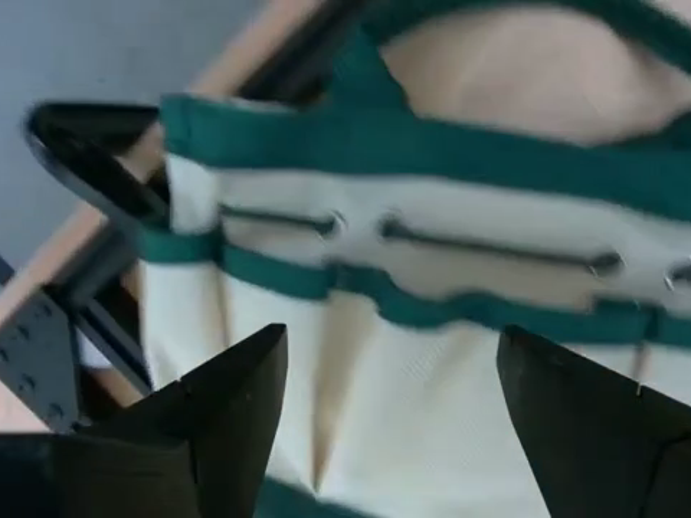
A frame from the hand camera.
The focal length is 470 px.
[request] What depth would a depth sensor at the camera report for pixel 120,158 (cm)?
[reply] 21.0
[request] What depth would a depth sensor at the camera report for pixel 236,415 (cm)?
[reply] 7.2
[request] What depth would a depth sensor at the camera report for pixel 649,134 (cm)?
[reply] 18.1
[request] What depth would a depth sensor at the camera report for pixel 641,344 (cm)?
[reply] 18.2
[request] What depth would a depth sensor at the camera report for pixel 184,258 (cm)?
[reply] 18.6
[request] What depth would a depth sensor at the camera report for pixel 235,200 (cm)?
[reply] 18.4
